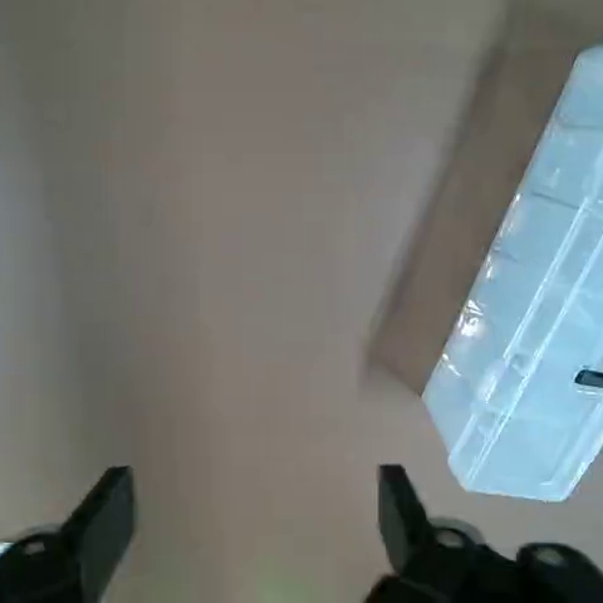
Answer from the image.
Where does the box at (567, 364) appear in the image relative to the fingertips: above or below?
The box at (567, 364) appears above the fingertips in the image.

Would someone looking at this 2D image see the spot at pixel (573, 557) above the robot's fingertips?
No.

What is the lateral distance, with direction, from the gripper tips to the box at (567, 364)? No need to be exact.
Close to 0.24 meters right.

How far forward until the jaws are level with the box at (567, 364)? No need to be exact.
0.24 meters or so.

